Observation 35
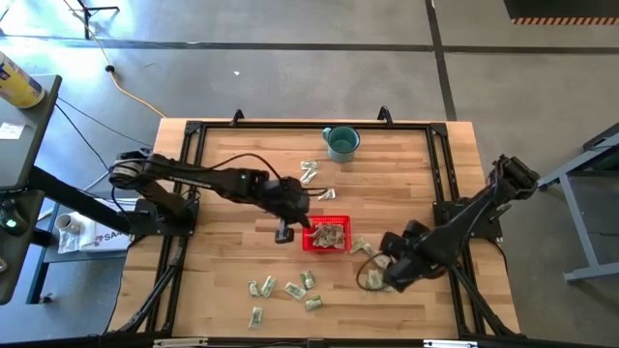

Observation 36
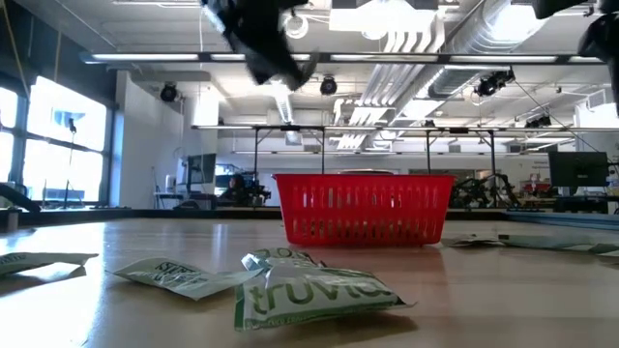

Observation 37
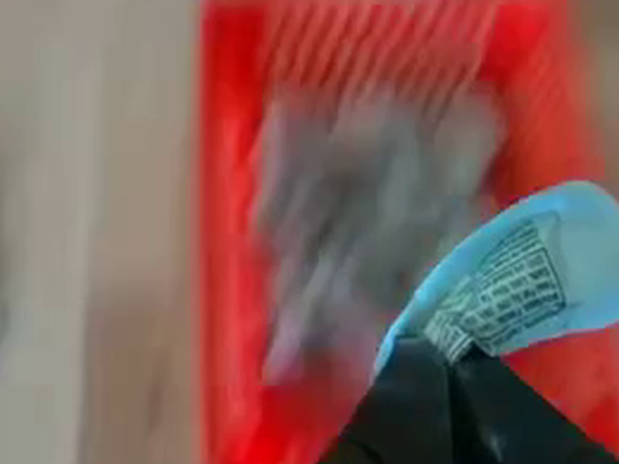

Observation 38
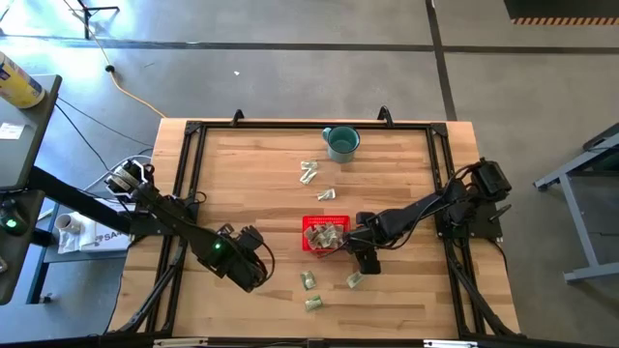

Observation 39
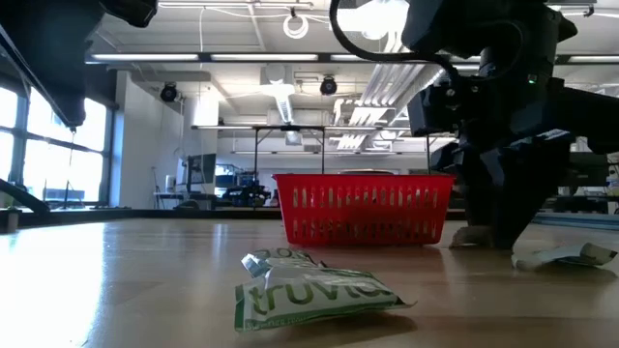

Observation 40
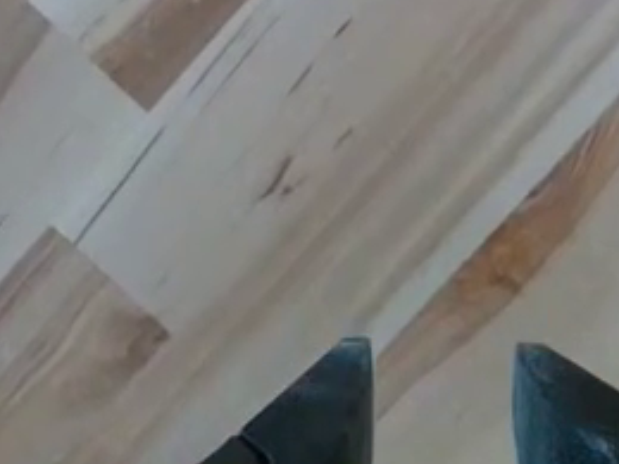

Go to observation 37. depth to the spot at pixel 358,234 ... 10 inches.
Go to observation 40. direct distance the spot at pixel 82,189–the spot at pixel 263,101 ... 2 inches.
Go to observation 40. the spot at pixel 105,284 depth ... 8 inches.
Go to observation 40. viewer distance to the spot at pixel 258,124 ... 8 inches.
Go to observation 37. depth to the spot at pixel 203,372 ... 10 inches.
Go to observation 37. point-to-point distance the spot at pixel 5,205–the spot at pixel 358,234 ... 5 inches.
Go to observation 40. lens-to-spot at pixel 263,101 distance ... 8 inches.
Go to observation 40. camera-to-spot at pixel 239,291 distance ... 8 inches.
